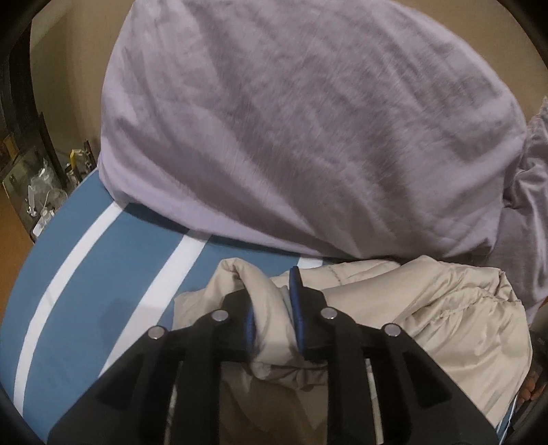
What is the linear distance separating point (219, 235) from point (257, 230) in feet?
0.139

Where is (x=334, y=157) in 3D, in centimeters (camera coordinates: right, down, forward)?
(5.0, -5.5, 16.1)

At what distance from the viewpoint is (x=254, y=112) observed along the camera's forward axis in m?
0.152

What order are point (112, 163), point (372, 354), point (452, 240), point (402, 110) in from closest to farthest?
1. point (372, 354)
2. point (402, 110)
3. point (452, 240)
4. point (112, 163)

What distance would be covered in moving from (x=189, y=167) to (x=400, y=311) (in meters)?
0.220

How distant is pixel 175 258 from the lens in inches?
8.49

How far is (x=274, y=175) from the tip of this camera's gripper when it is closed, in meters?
0.094

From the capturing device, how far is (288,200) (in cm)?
19.6

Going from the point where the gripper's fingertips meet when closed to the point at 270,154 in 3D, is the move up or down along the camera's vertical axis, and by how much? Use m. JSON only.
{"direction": "up", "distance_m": 0.093}

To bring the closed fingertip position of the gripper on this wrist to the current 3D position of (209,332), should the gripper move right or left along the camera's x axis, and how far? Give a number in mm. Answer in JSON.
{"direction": "left", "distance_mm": 23}

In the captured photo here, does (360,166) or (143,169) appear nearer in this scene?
(360,166)

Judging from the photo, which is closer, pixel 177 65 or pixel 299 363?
pixel 299 363

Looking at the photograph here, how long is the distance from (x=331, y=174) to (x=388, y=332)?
0.438ft

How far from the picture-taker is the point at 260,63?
0.130 m

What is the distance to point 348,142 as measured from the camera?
0.153m

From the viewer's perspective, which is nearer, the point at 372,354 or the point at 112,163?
the point at 372,354

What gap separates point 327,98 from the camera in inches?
5.40

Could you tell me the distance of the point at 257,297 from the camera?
9.5 cm

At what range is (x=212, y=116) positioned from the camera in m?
0.160

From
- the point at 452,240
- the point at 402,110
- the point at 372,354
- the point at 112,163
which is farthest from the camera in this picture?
the point at 112,163

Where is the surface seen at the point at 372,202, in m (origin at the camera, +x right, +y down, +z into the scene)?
(0.091, -0.019, 0.176)

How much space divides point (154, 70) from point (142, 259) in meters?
0.206

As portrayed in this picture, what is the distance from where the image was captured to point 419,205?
16.5 cm

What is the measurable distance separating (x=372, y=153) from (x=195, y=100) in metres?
0.158

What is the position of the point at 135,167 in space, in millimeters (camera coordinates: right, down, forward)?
(-165, -69, 208)

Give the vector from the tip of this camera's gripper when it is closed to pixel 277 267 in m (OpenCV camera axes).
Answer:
(0.006, 0.014, 0.103)

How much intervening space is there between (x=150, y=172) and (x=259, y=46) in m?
0.176
